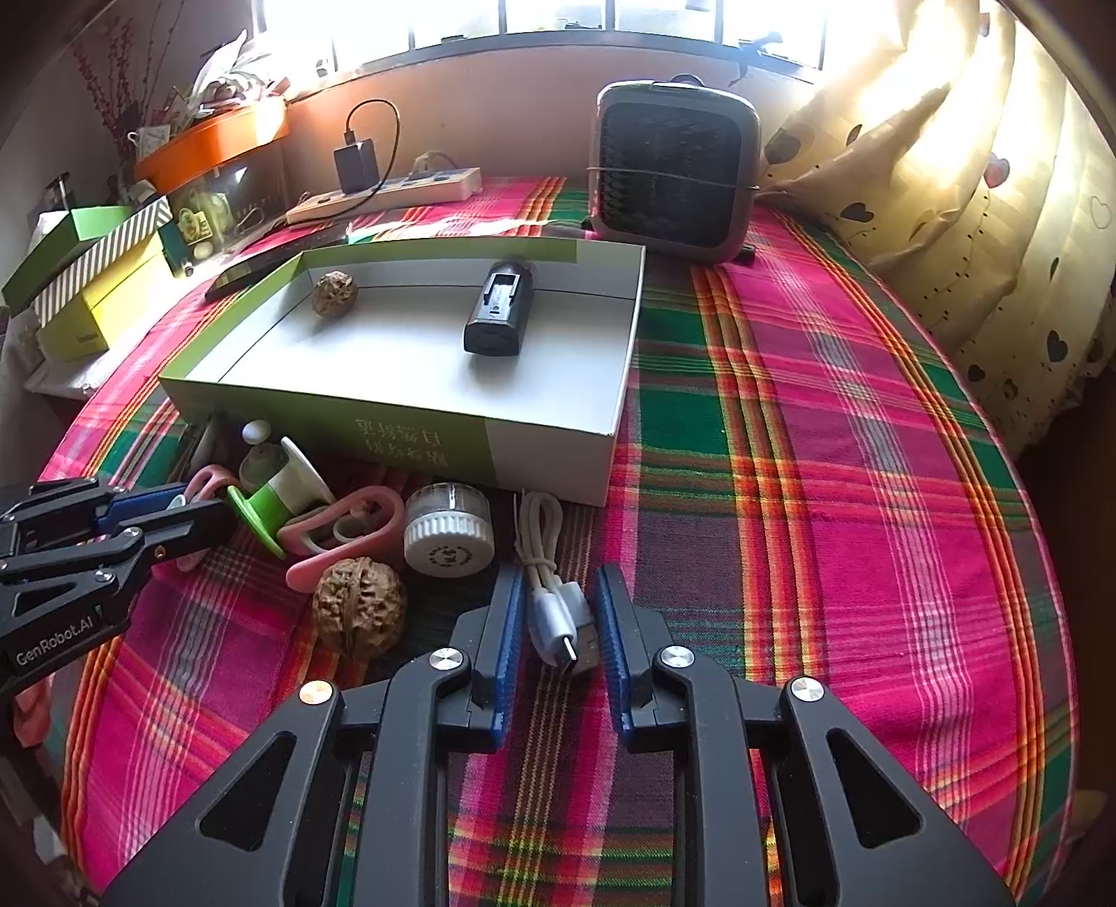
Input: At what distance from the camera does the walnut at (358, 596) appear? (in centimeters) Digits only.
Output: 10.3
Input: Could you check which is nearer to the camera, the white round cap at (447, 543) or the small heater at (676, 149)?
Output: white round cap
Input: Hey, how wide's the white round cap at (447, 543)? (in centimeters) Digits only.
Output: 2.5
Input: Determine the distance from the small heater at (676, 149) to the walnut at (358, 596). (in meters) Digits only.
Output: 0.293
